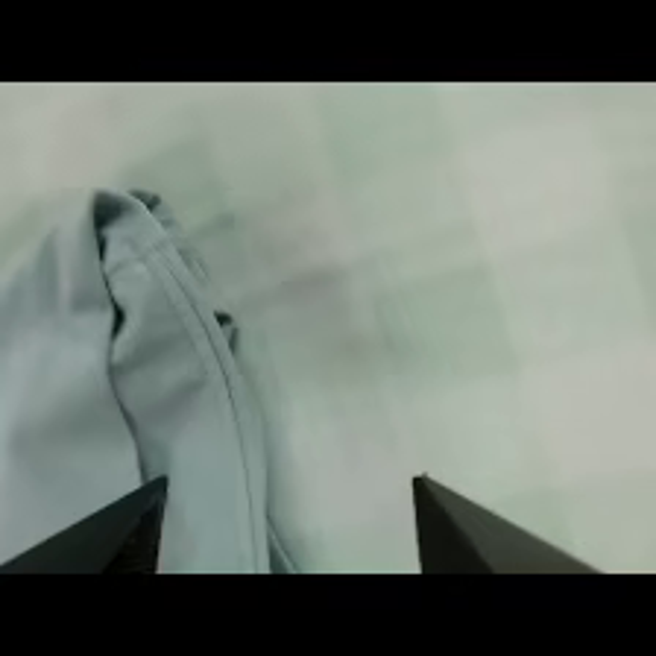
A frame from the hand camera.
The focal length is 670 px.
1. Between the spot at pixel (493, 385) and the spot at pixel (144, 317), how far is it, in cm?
12.9 cm
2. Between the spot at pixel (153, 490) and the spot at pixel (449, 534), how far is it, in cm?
7.8 cm
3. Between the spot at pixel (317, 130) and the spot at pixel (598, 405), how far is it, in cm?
13.3 cm
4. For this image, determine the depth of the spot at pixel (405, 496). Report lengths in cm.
23.4 cm
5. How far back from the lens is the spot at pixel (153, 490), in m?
0.181 m
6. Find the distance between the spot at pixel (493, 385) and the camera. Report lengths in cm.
22.2 cm
